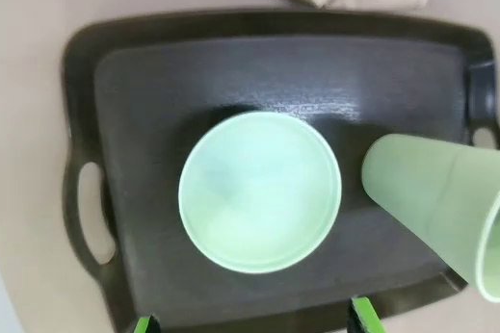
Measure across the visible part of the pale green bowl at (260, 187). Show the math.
Actual size ≈ 12.6 cm
Opposite edges: (260, 112), (260, 272)
Size in pixels = 272 - 112 = 160 px
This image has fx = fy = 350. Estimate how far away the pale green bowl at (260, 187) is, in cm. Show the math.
Distance from the camera = focal length × actual size / size in pixels = 350 × 12.6 / 160 = 27.6 cm
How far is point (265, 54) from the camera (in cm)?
27.5
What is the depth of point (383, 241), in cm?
35.9
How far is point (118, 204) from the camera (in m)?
0.286
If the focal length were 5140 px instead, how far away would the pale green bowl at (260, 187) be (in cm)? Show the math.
Distance from the camera = focal length × actual size / size in pixels = 5140 × 12.6 / 160 = 404.8 cm
